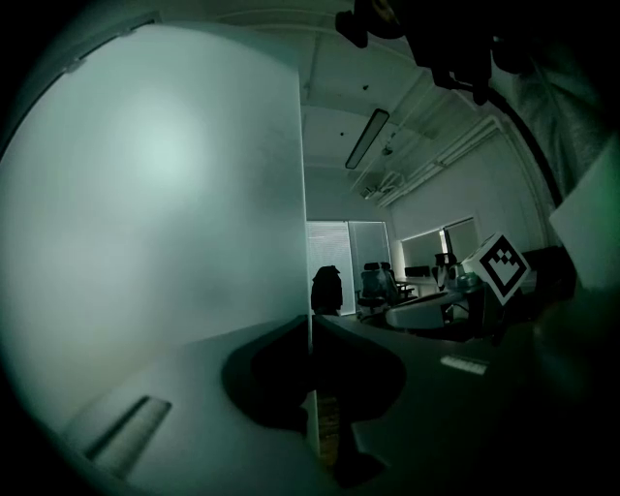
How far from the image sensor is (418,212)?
3090 mm

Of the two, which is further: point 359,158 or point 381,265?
point 381,265

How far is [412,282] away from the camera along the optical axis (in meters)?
2.657

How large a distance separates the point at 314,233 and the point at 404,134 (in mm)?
3013

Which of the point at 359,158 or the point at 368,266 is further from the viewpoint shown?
the point at 368,266

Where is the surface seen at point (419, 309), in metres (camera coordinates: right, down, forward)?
(0.140, 0.085, 0.153)

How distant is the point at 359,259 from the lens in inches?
141.30

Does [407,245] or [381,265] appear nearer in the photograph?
[381,265]

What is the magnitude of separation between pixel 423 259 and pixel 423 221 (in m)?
0.901

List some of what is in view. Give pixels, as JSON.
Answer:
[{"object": "frosted glass door", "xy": [165, 194]}]

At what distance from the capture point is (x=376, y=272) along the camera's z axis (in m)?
2.983

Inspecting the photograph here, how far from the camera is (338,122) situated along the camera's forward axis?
2257 mm

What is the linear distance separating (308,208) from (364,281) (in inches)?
85.47

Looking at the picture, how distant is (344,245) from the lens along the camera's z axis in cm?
359.7

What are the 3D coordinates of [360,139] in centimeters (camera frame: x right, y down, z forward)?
(74.9, -157.6, 185.9)

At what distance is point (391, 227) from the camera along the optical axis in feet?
12.712

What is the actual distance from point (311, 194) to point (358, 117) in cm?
203.4

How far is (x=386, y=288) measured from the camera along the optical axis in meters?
2.710
